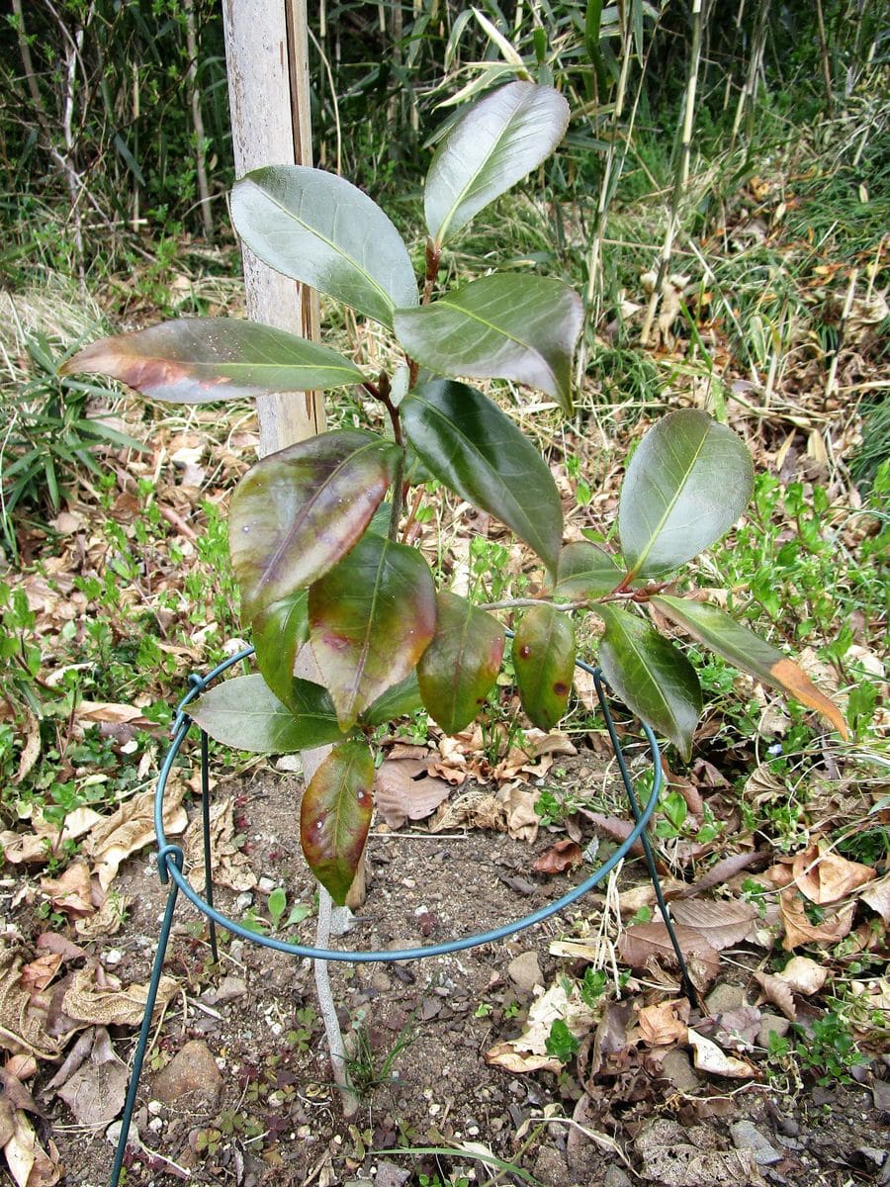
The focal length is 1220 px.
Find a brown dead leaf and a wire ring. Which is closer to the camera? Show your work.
Brown dead leaf: at (112, 999), depth ≈ 59.6 cm
Wire ring: at (372, 957), depth ≈ 43.1 cm
Comparison: 43.1 < 59.6
Answer: wire ring
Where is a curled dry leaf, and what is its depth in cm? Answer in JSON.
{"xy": [540, 1032], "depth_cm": 57.2}
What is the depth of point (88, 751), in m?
0.727
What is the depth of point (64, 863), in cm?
67.3
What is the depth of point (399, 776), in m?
0.701
